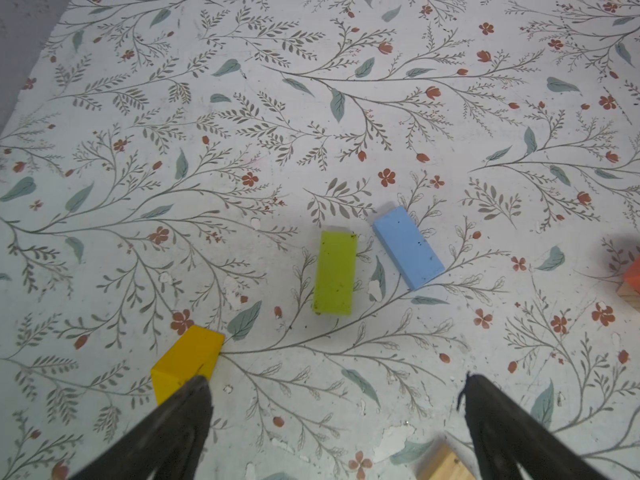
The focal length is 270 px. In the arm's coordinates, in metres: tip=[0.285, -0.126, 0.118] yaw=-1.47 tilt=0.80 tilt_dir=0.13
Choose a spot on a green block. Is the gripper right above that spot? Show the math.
Green block: pixel (335, 274)
Where the gripper would land: (342, 363)
Offset right in the image ≈ -0.005 m
Offset up in the image ≈ 0.061 m
Image right, in the arm's axes = (cos(yaw), sin(yaw)) = (cos(-1.47), sin(-1.47)) = (0.101, -0.995)
Image up, in the arm's axes = (-sin(yaw), cos(yaw)) = (0.995, 0.101)
Move = offset right * image right + offset up * image up = -0.005 * (0.101, -0.995) + 0.061 * (0.995, 0.101) = (0.060, 0.011) m
Goal = tip + move = (0.285, -0.126) + (0.060, 0.011) = (0.345, -0.115) m
Length of the move = sqrt(0.060^2 + 0.011^2) = 0.061 m
Lined up (within 0.02 m)? 0.061 >= 0.02, so no
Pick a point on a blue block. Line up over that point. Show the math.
Blue block: pixel (407, 247)
Where the gripper would land: (342, 363)
Offset right in the image ≈ 0.052 m
Offset up in the image ≈ 0.080 m
Image right, in the arm's axes = (cos(yaw), sin(yaw)) = (cos(-1.47), sin(-1.47)) = (0.101, -0.995)
Image up, in the arm's axes = (-sin(yaw), cos(yaw)) = (0.995, 0.101)
Move = offset right * image right + offset up * image up = 0.052 * (0.101, -0.995) + 0.080 * (0.995, 0.101) = (0.085, -0.044) m
Goal = tip + move = (0.285, -0.126) + (0.085, -0.044) = (0.370, -0.170) m
Length of the move = sqrt(0.085^2 + (-0.044)^2) = 0.096 m
Already lined up (within 0.02 m)? 0.096 >= 0.02, so no
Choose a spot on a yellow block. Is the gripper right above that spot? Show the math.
Yellow block: pixel (187, 361)
Where the gripper would land: (342, 363)
Offset right in the image ≈ -0.107 m
Offset up in the image ≈ 0.003 m
Image right, in the arm's axes = (cos(yaw), sin(yaw)) = (cos(-1.47), sin(-1.47)) = (0.101, -0.995)
Image up, in the arm's axes = (-sin(yaw), cos(yaw)) = (0.995, 0.101)
Move = offset right * image right + offset up * image up = -0.107 * (0.101, -0.995) + 0.003 * (0.995, 0.101) = (-0.008, 0.107) m
Goal = tip + move = (0.285, -0.126) + (-0.008, 0.107) = (0.277, -0.019) m
Length of the move = sqrt((-0.008)^2 + 0.107^2) = 0.107 m
Lined up (within 0.02 m)? 0.107 >= 0.02, so no
